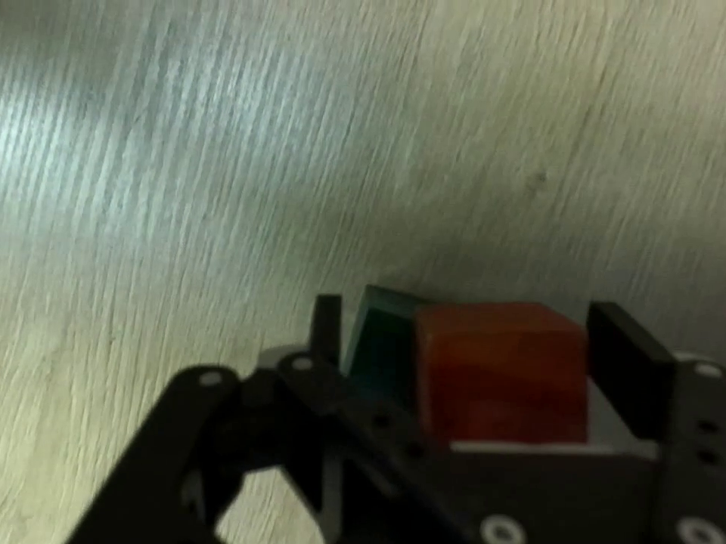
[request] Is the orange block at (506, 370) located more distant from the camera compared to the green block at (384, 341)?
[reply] no
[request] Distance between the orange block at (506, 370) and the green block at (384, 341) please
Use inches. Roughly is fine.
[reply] 2 in
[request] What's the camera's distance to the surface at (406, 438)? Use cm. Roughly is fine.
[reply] 9 cm
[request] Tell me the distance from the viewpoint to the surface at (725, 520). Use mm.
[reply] 71 mm
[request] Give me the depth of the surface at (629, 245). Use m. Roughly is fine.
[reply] 0.22 m
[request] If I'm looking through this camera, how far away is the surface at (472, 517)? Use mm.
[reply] 71 mm
